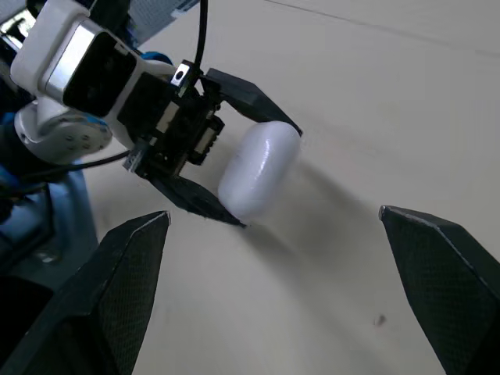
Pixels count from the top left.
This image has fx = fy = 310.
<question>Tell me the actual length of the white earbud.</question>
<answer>5.2 cm</answer>
